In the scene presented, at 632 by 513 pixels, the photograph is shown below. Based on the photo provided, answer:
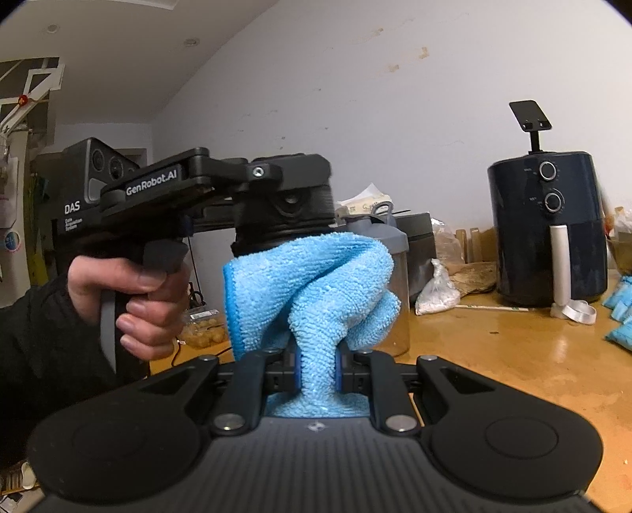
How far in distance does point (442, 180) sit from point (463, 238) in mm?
218

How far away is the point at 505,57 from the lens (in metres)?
0.646

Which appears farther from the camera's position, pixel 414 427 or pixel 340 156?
pixel 340 156

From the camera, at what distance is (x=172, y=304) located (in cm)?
18.9

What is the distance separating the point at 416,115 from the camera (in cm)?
92.5

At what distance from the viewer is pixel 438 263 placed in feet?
2.078

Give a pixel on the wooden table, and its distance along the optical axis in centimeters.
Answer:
(514, 355), 31.3 centimeters

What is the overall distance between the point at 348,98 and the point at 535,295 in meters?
1.029

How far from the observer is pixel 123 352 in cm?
17.8

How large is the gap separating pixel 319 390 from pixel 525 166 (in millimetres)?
544

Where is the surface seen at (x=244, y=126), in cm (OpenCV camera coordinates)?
(-39.2, -79.6, 150.0)

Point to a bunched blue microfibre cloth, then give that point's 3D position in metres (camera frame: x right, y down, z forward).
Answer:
(312,292), at (0.000, 0.010, 0.112)

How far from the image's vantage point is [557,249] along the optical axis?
0.354m

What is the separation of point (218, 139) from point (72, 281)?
69.52 inches

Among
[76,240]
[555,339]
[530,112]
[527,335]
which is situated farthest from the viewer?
[530,112]

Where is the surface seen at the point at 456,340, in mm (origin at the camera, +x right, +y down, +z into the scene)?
(224, 116, 412)

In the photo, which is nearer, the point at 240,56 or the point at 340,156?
the point at 340,156

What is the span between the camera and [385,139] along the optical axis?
3.364 ft

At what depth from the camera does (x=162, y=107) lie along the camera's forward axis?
2.094 metres
